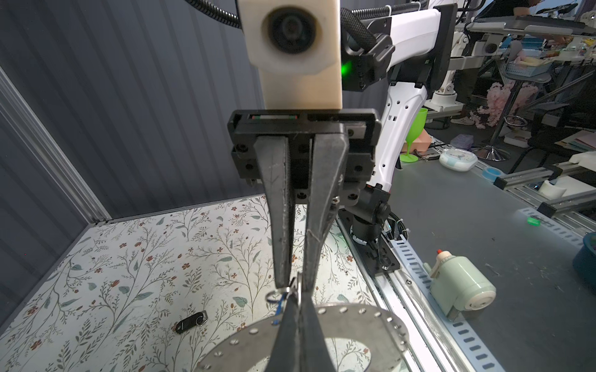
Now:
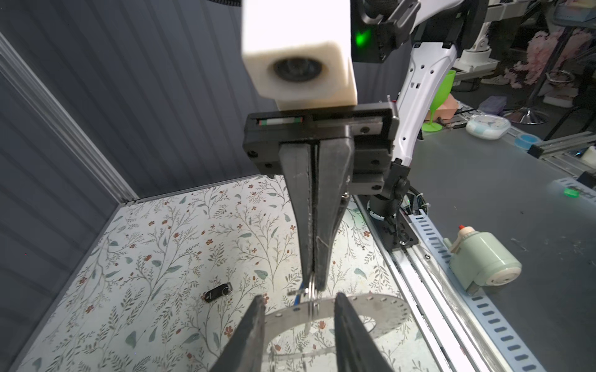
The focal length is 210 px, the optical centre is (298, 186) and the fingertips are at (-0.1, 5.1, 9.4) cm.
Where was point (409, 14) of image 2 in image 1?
[386, 52]
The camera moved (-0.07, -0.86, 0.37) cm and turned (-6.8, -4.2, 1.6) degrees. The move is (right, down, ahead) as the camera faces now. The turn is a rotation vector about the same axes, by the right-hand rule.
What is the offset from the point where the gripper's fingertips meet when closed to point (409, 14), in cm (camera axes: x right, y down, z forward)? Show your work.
In image 1: (386, 52)
Lens distortion: small
Corrected for the turn = (386, 52) rotated by (6.8, 4.2, -1.6) degrees = (409, 5)
Disparity in y = 5 - 14 = -9 px, too small to triangulate
Estimated depth ≈ 18.9 cm
Right of the camera ≈ 10.1 cm
Down from the camera ≈ -14.6 cm
From the fingertips = (right, down, depth) - fingertips = (10.1, -14.6, 18.9) - (-0.1, 5.1, 9.4) = (10.2, -19.7, 9.5) cm
Between the fingers? no
